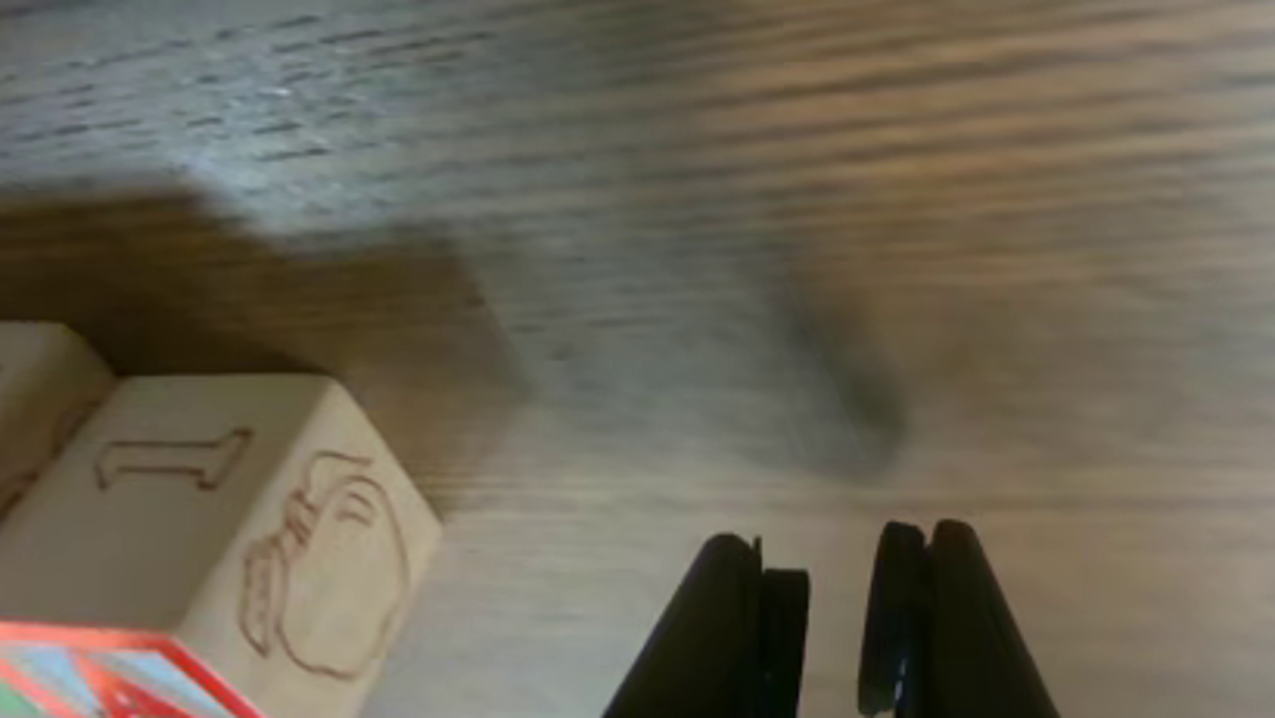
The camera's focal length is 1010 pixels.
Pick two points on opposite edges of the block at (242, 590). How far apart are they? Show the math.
Actual size ~ 4.1 cm
Edge pixels: (68, 448), (367, 693)
Size in the image = sqrt((367 - 68)**2 + (693 - 448)**2) = 387 px
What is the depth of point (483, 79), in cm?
8.0
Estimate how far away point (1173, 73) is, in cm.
7.0
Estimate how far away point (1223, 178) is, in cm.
7.5
